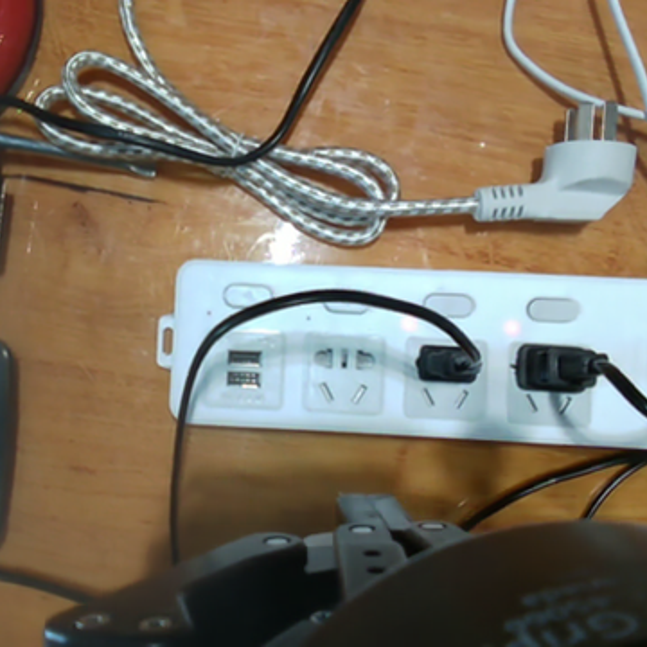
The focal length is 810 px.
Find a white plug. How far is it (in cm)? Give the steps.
Position in the image: (583, 186)
Edges: (545, 161), (596, 220)
Span in pixels = sqrt((596 - 545)^2 + (220 - 161)^2) = 78 px
Actual span ≈ 3.3 cm
Distance = focal length * actual span / span in pixels = 810 * 3.3 / 78 = 34.3 cm
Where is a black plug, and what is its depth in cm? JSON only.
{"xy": [554, 367], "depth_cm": 32.1}
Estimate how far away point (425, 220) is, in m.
0.371
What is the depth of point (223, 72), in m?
0.376
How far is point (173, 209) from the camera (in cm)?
37.5
